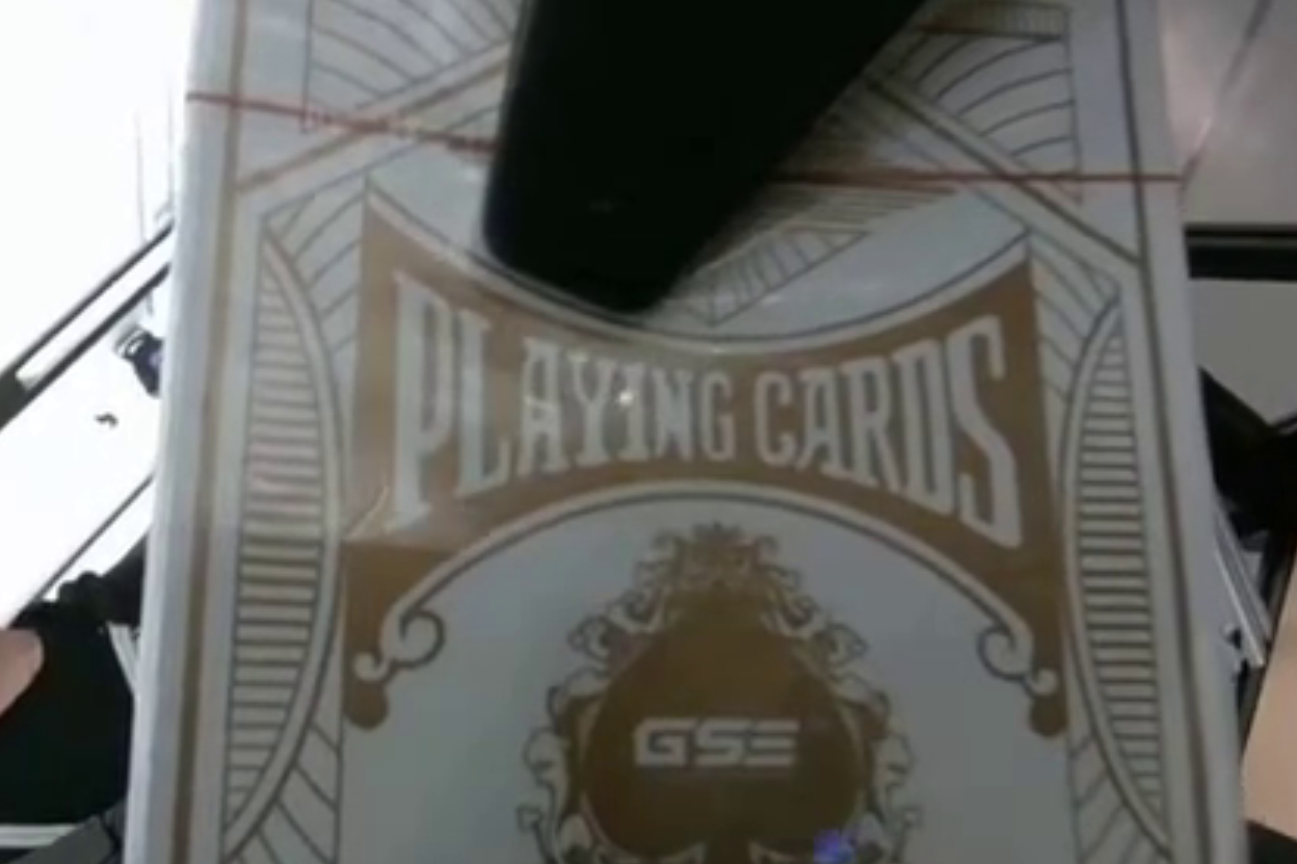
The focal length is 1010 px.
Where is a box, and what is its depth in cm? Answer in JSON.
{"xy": [684, 771], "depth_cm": 5.6}
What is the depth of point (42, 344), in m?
3.215
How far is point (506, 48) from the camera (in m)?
0.061
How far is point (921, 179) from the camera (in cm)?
6.1
